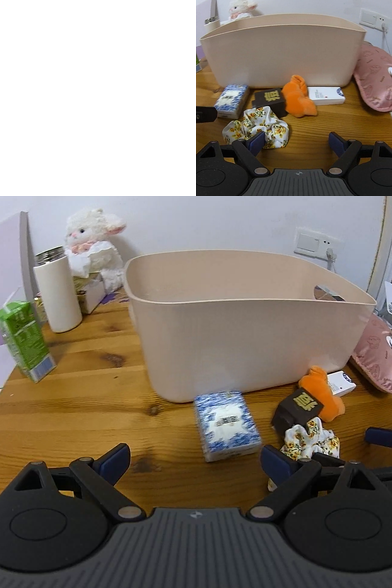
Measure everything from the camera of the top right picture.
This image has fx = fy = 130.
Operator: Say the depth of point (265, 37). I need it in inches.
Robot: Roughly 5.9 in.
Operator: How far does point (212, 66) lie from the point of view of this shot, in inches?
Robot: Roughly 7.3 in.
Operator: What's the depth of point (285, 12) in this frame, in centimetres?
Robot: Roughly 51.5 cm.
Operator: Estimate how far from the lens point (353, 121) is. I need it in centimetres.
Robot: Roughly 17.3 cm.
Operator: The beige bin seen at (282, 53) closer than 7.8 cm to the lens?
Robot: No.
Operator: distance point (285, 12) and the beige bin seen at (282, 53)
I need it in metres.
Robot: Roughly 0.497 m.
